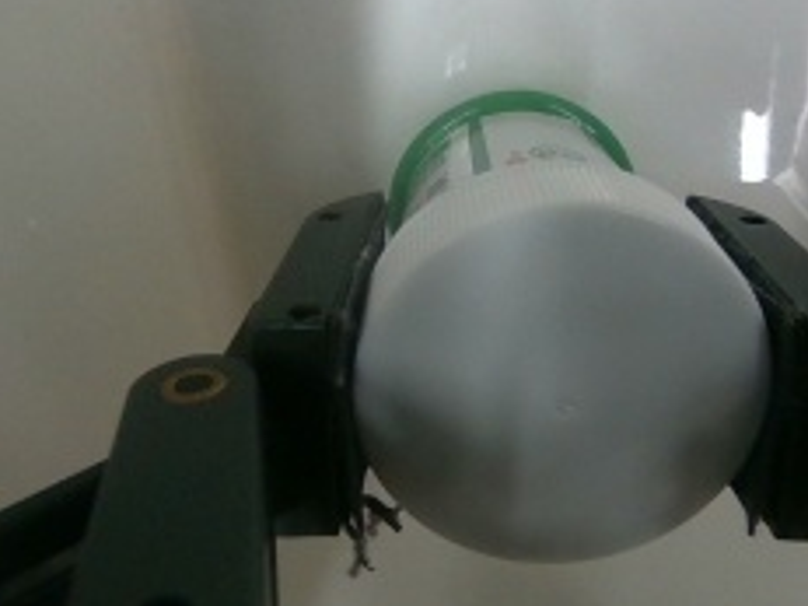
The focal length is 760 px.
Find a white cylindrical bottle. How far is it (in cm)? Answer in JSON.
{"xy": [561, 390], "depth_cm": 7.4}
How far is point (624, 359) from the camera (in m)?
0.07
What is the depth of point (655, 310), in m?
0.07
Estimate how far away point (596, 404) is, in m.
0.07
